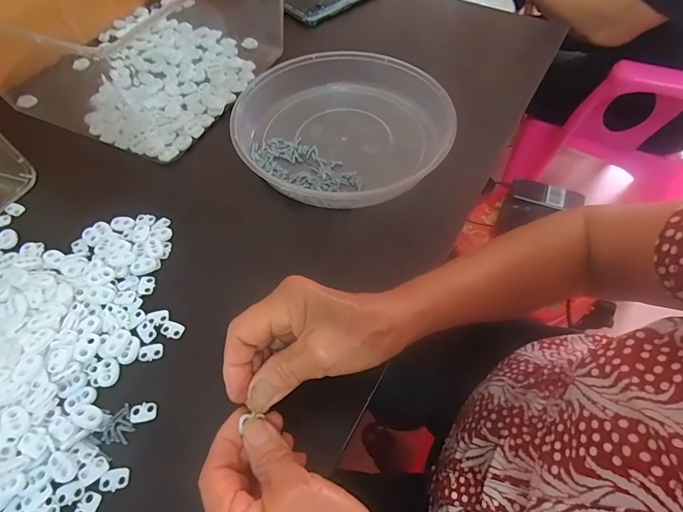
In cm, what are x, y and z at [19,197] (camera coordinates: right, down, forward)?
(-33.9, -6.2, 42.8)

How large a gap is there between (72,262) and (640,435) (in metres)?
0.44

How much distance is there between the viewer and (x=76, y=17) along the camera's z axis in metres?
0.58

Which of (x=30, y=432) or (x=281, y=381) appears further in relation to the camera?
(x=30, y=432)

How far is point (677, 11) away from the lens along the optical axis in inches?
29.51

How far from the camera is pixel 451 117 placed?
43.3 cm

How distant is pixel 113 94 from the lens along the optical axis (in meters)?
0.53

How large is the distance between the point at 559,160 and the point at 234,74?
1.17 meters

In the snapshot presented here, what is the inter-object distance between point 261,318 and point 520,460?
225 millimetres

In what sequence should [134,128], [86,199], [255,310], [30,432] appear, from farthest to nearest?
[134,128] > [86,199] > [30,432] > [255,310]

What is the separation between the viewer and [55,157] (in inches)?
17.88

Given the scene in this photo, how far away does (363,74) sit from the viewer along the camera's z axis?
19.98 inches

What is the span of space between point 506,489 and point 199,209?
357 millimetres

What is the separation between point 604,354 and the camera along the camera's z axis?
26.0 cm

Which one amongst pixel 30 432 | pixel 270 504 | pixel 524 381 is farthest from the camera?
pixel 524 381

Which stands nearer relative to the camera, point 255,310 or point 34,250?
point 255,310

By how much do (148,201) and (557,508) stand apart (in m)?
0.43

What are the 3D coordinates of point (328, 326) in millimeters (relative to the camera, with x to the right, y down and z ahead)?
(-8, 41, 237)

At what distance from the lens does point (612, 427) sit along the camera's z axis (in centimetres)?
22.9

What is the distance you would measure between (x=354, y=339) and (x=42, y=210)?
1.232ft

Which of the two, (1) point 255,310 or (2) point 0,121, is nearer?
(1) point 255,310

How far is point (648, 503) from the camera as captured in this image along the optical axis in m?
0.20

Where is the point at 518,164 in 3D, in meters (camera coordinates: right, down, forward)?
(0.463, -0.238, 1.060)
